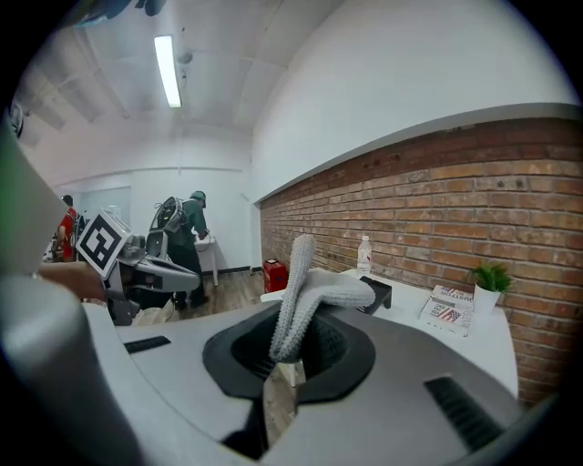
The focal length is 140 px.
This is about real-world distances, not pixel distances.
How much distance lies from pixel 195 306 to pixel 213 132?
3204 millimetres

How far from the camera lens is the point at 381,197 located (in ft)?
2.156

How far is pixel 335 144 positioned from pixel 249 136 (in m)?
2.813

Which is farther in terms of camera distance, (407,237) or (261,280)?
(261,280)

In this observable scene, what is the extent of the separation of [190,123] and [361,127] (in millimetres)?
3371

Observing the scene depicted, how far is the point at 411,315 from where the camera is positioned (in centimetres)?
33.2

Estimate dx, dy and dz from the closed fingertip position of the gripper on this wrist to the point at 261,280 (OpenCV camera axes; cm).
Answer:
(-56.0, 81.4, 226.4)

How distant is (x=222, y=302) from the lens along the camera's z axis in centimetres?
163.4

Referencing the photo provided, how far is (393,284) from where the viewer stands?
1.860ft

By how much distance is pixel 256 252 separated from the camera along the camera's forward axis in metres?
2.851

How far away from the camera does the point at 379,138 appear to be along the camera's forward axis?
0.497m

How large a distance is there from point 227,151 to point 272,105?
1388 millimetres

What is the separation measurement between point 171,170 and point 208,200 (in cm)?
96.5

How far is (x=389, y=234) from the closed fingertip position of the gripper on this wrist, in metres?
0.726

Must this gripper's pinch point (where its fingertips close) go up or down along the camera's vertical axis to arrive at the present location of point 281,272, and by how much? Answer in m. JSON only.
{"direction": "down", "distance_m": 0.413}

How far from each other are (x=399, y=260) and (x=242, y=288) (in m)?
2.136

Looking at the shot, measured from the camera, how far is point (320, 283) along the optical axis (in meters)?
0.095

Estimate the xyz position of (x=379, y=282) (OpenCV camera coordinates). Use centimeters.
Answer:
(28.8, 16.8, 40.5)

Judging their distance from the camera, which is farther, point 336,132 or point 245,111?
point 245,111

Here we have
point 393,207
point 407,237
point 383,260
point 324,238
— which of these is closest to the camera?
point 407,237

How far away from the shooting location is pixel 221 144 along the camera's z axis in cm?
239.5

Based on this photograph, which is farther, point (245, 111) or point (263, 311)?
point (245, 111)

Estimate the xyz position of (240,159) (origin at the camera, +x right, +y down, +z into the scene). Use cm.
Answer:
(-112.9, -154.4, 261.3)

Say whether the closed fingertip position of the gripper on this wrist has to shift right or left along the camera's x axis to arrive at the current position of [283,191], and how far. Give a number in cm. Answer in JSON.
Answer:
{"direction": "left", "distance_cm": 11.7}

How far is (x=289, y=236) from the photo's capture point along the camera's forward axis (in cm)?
164.7

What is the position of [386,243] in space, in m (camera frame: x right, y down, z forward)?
(0.489, 0.057, 0.644)

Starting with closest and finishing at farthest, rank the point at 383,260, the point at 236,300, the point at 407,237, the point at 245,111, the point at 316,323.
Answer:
1. the point at 316,323
2. the point at 407,237
3. the point at 383,260
4. the point at 236,300
5. the point at 245,111
